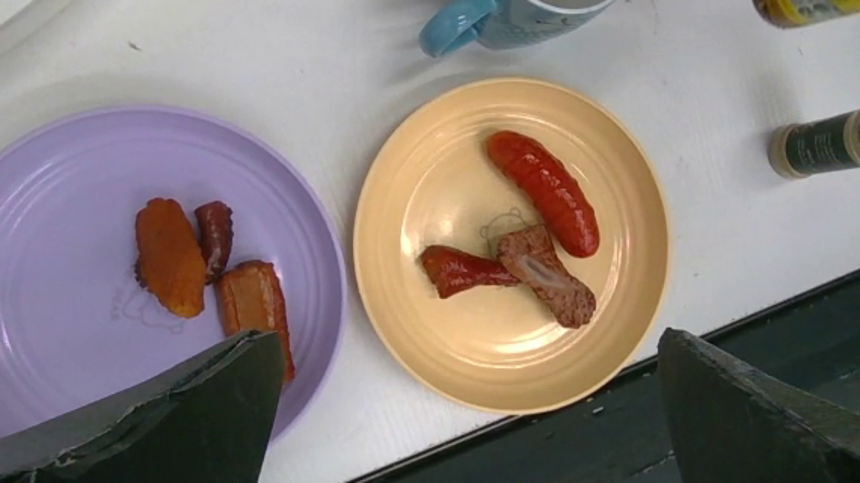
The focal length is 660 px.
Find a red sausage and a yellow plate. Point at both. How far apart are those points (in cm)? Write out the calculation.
Red sausage: at (519, 157), depth: about 38.8 cm
Yellow plate: at (480, 343), depth: about 40.0 cm
Gap across the image: about 11.3 cm
Depth gap = 40.0 - 38.8 = 1.2 cm
Straight-line distance = sqrt(gap across the image^2 + depth gap^2) = sqrt(11.3^2 + 1.2^2) = 11.4 cm
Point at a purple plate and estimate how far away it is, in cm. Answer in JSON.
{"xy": [53, 332], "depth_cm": 34.0}
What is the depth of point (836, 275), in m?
0.49
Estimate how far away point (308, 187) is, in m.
0.36
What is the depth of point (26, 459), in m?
0.07
